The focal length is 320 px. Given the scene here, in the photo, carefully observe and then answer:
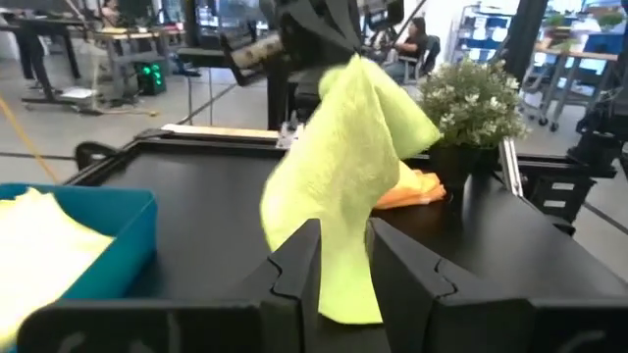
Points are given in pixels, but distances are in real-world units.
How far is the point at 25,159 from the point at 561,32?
551.1 centimetres

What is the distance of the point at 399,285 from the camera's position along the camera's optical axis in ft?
0.25

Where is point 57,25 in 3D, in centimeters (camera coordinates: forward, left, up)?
(331.7, 273.4, 163.6)

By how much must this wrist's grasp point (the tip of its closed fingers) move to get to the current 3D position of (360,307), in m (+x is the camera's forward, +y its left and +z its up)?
(0.192, -0.032, -0.103)

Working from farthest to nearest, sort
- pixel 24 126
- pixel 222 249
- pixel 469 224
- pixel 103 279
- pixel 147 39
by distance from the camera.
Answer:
pixel 147 39, pixel 24 126, pixel 469 224, pixel 222 249, pixel 103 279

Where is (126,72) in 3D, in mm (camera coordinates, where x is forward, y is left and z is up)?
(3978, 2408, 1364)

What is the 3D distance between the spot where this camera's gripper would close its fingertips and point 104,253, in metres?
0.25

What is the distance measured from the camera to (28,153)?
2557 mm

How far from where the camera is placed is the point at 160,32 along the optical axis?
4.36 metres

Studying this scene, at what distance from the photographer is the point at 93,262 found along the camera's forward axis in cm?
25.5

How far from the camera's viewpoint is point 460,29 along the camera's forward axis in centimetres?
400.0

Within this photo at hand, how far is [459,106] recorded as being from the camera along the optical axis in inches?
18.36

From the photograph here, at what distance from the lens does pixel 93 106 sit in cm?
352.7

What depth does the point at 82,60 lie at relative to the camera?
3725 millimetres

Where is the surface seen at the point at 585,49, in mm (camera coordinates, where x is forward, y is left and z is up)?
(3445, -2947, 1430)

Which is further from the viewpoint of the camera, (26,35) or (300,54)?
(26,35)

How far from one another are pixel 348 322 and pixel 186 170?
0.41 m

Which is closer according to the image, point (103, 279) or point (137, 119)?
point (103, 279)

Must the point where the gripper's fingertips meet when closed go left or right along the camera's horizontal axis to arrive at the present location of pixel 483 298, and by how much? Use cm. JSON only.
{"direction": "right", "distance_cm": 1.9}

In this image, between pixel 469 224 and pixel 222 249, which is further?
pixel 469 224

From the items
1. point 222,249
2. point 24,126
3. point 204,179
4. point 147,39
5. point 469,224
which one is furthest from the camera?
point 147,39

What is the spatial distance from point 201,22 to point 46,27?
3.32m

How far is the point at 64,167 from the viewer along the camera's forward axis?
93.70 inches

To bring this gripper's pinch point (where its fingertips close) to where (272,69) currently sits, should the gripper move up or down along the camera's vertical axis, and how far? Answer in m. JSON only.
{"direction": "up", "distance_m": 0.125}

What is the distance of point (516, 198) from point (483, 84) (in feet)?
0.69

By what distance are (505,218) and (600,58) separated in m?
4.02

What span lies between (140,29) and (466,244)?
195.57 inches
